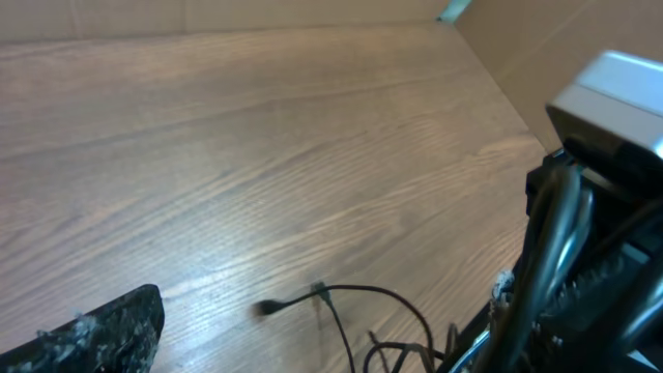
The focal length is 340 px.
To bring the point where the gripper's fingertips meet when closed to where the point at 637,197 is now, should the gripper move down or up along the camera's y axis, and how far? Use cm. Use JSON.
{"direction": "up", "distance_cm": 3.0}

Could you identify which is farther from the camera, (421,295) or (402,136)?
(402,136)

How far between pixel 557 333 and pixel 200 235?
413 mm

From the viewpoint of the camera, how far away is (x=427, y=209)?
1.954ft

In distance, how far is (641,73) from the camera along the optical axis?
3.98 inches

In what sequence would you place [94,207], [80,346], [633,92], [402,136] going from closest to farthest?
[80,346] → [633,92] → [94,207] → [402,136]

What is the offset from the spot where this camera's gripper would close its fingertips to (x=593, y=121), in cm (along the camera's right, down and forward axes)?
(8.4, -5.5, 1.1)

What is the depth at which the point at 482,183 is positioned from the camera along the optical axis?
0.688 m

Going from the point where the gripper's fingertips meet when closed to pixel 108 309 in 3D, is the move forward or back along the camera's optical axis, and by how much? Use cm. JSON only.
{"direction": "back", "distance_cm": 2.1}

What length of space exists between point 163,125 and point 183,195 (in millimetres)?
108

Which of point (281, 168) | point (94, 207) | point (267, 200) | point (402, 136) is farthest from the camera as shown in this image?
point (402, 136)

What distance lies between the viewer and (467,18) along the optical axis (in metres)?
0.910

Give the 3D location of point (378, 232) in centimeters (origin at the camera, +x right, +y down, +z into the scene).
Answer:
(7.3, 7.2, 53.4)

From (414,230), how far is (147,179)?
40.6cm

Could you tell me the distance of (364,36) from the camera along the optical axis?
2.430 feet

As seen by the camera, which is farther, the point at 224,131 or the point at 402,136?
the point at 402,136

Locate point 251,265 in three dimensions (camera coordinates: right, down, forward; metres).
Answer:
(-0.104, 0.101, 0.432)

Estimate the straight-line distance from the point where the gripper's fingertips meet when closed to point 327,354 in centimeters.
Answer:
37.3

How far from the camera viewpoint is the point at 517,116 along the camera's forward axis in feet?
2.826

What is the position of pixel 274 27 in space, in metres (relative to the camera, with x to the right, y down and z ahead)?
(-0.111, -0.301, 0.633)

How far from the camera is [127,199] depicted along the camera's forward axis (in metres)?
0.405

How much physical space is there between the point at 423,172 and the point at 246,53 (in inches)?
15.07

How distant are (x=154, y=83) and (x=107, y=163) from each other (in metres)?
0.143

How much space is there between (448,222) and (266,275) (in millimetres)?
342

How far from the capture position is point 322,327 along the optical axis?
17.10 inches

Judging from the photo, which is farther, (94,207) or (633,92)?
(94,207)

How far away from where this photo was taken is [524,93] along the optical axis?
0.850 meters
